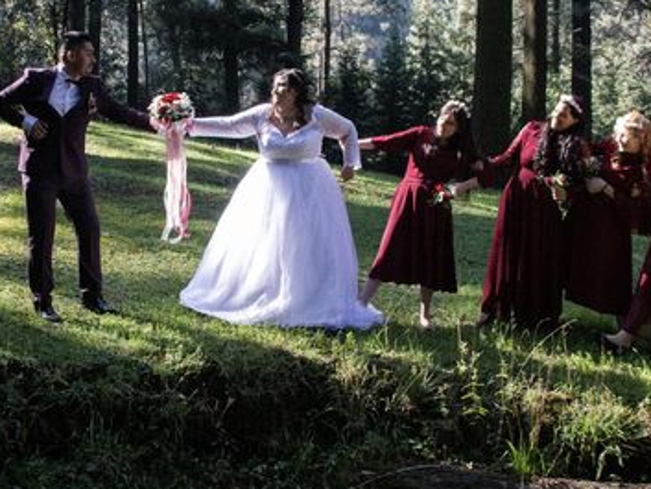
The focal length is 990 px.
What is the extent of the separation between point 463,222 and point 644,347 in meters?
5.66

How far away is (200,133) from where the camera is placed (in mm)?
8798

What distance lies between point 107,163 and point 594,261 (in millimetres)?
9043

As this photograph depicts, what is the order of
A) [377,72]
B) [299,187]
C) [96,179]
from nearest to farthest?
[299,187] → [96,179] → [377,72]

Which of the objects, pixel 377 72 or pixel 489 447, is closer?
pixel 489 447

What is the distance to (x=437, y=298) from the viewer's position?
10324 mm

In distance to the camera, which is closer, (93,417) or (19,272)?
(93,417)

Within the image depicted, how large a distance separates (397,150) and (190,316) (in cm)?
257

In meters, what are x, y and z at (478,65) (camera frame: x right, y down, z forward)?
(2.40, -2.82, 15.75)

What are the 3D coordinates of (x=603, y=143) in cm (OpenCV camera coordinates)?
(252, -93, 920)

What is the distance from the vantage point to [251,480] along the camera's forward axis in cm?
689

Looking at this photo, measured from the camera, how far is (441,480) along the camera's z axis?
6.82 m

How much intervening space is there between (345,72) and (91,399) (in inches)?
949

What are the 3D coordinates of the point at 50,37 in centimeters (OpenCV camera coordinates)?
(-927, -697, 3262)

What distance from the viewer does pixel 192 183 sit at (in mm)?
14886

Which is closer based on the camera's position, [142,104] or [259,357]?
[259,357]

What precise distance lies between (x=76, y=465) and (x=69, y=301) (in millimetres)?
2196

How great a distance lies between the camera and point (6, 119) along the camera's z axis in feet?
23.7

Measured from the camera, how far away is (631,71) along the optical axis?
33.8 m

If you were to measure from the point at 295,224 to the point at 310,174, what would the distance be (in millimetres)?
470

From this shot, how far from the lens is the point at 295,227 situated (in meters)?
8.25

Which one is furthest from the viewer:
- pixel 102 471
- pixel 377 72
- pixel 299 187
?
pixel 377 72

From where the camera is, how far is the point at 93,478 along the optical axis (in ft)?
20.9
